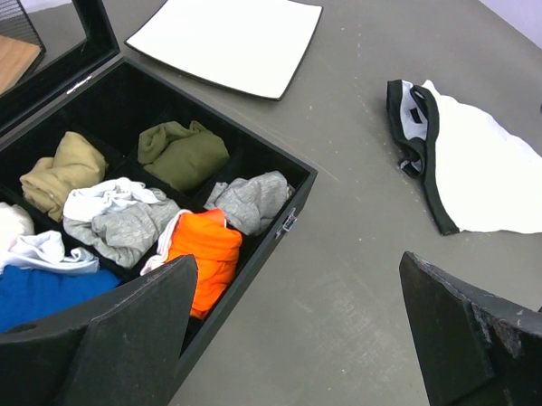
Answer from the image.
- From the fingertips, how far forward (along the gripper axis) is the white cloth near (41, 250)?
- 7.4 centimetres ahead.
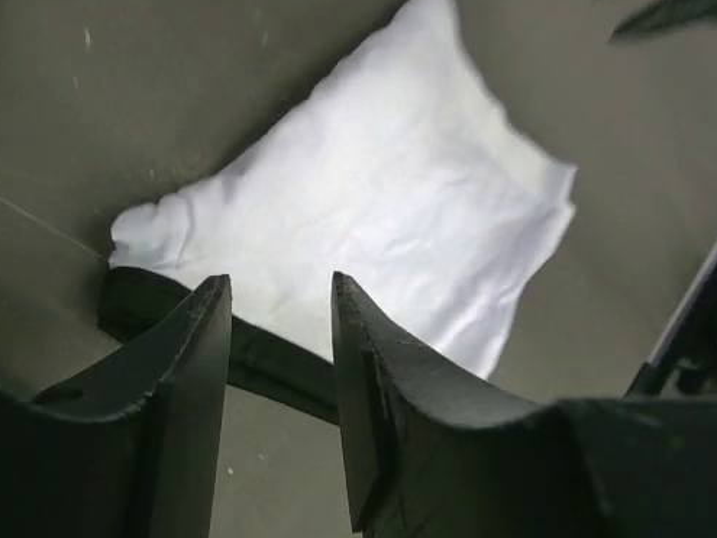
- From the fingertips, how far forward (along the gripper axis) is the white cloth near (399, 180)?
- 11.1 centimetres ahead.
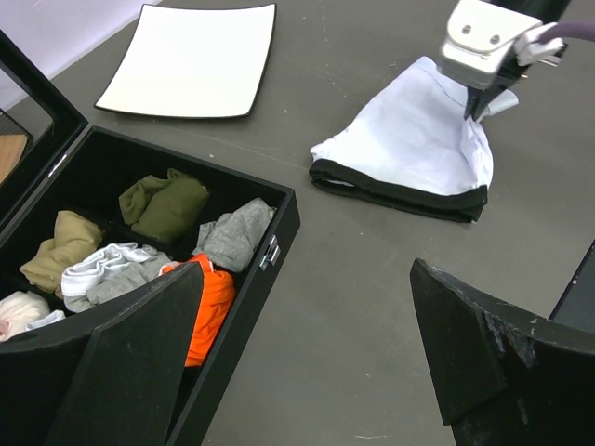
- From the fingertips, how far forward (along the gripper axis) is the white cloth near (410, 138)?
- 27.1 centimetres ahead.
